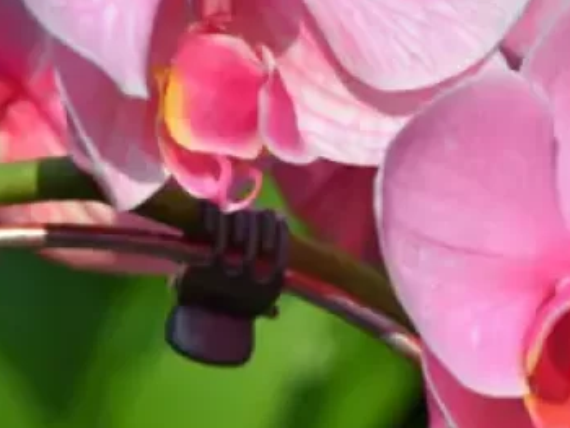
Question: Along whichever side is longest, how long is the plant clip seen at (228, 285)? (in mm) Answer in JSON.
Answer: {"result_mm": 24}

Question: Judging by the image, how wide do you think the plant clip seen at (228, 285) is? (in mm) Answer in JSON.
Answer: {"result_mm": 14}

